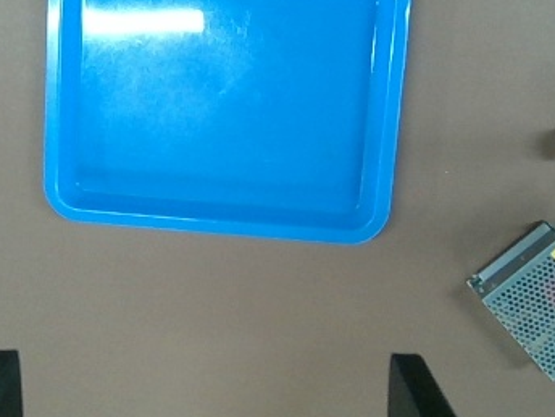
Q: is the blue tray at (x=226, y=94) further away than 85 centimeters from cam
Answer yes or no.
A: no
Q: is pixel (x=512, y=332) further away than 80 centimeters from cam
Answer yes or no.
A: no
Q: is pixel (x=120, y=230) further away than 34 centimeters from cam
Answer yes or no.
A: yes
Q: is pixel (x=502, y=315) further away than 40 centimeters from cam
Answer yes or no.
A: yes
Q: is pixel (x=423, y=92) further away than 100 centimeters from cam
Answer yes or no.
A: no
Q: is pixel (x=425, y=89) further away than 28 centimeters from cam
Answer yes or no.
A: yes
